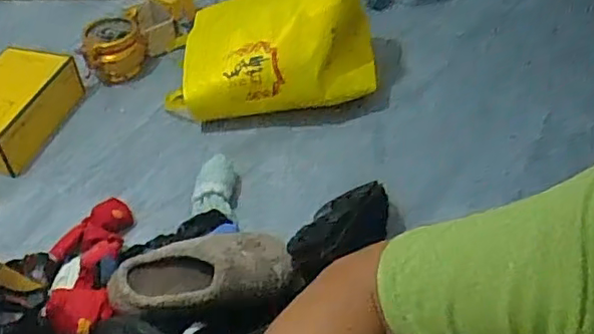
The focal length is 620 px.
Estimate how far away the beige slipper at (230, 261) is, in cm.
88.9
